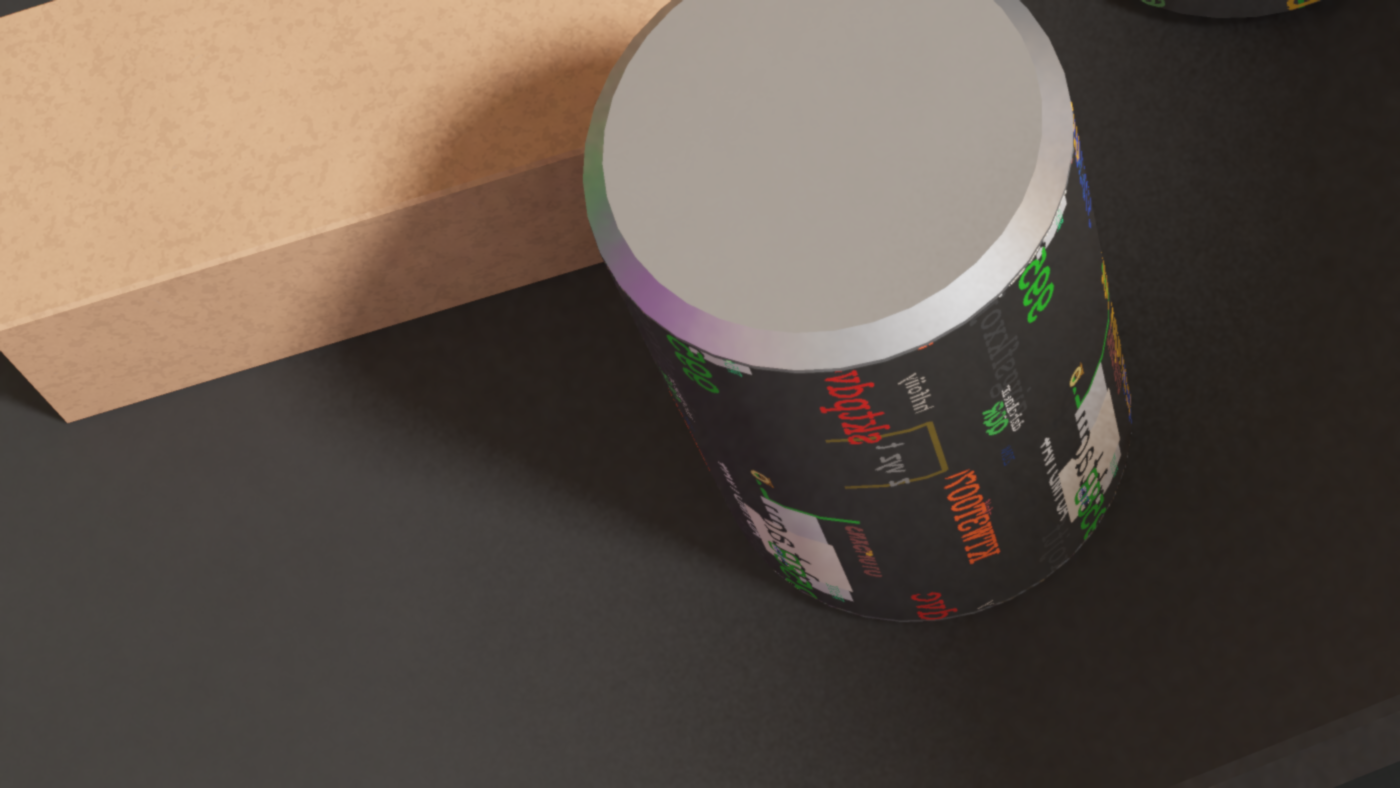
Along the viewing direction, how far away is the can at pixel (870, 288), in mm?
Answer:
456
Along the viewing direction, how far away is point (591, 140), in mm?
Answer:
480
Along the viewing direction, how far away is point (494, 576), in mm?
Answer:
572
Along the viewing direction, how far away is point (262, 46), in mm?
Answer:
583
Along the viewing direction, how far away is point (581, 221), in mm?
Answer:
580
